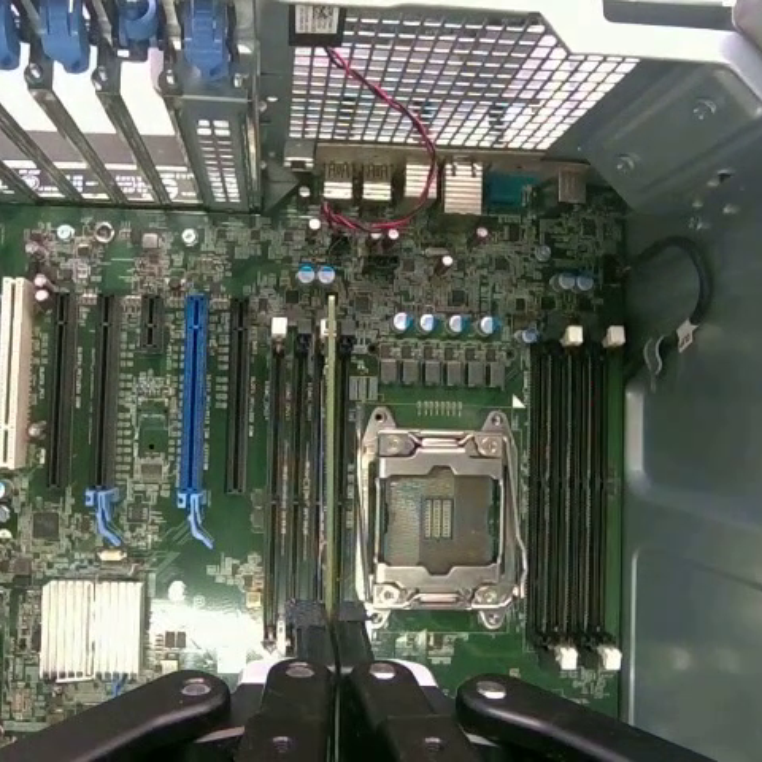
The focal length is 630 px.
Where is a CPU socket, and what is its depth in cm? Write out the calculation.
Location: (442, 546)
Opposite edges: (439, 608), (445, 431)
Span in pixels = √((445 − 439)² + (608 − 431)²) = 177 px
Physical span ≈ 8.3 cm
Distance from the camera = focal length × physical span / span in pixels = 630 × 8.3 / 177 = 29.5 cm
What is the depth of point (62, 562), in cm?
28.8
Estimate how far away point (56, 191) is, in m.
0.28
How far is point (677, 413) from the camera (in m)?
0.27
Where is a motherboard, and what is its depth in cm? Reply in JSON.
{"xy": [223, 419], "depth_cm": 29.4}
